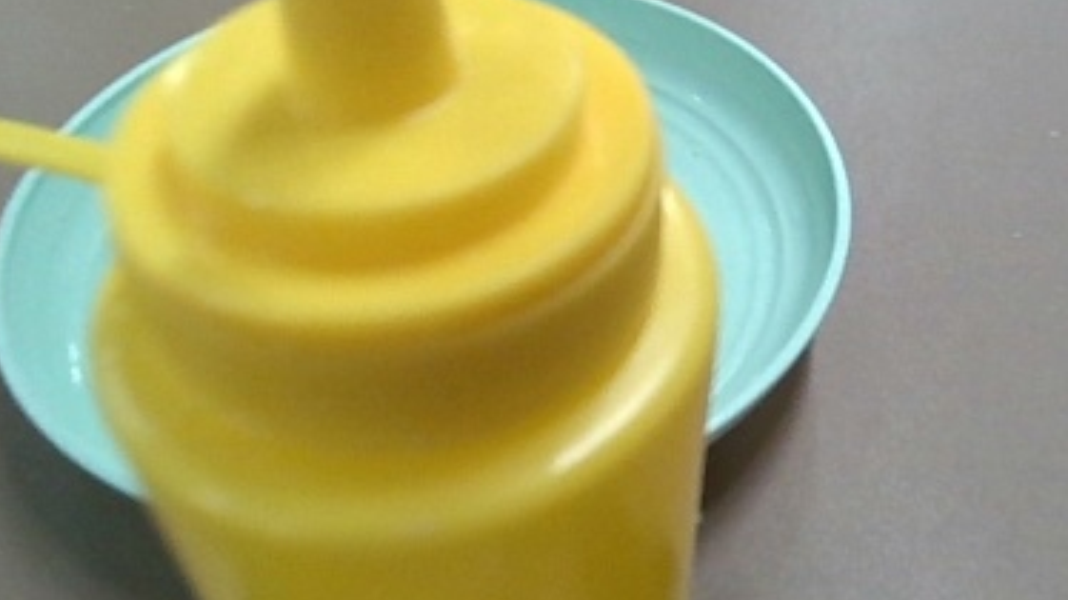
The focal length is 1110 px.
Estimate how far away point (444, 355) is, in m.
0.064
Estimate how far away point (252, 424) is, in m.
0.067
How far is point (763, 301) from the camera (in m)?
0.258
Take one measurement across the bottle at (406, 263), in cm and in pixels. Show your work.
Real size ≈ 3.9 cm
Opposite edges: (116, 242), (714, 287)
Size in the image = √((714 - 116)² + (287 - 242)²) = 600 px
